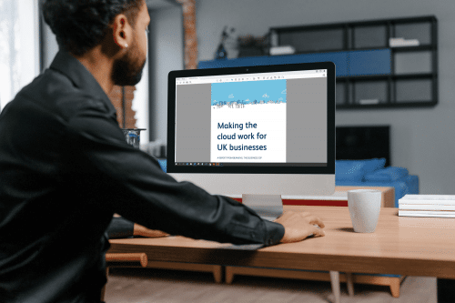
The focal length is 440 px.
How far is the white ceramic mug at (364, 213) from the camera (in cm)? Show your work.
Endpoints: (364, 189), (364, 233)
Real size ≈ 10.2 cm
Size in the image = 233 - 189 = 44 px
Depth = focal length × real size / size in the image = 440 × 10.2 / 44 = 102.0 cm
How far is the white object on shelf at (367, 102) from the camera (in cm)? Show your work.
Endpoints: (358, 102), (379, 101)
Real size ≈ 29.3 cm
Size in the image = √((379 - 358)² + (102 - 101)²) = 21 px
Depth = focal length × real size / size in the image = 440 × 29.3 / 21 = 613.9 cm
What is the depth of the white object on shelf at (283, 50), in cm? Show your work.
Endpoints: (269, 51), (295, 49)
Real size ≈ 38.4 cm
Size in the image = √((295 - 269)² + (51 - 49)²) = 26 px
Depth = focal length × real size / size in the image = 440 × 38.4 / 26 = 649.8 cm
